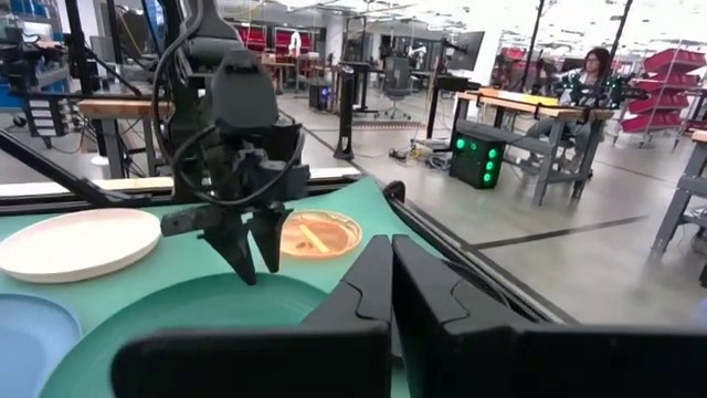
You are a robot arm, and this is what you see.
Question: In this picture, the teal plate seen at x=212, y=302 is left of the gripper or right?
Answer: Left.

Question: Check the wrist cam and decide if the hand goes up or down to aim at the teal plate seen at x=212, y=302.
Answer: Down.

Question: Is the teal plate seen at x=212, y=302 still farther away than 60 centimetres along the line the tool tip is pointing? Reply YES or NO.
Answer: NO.

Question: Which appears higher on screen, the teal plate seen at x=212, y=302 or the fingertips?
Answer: The fingertips.

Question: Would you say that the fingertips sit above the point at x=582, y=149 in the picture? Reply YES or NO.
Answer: NO.

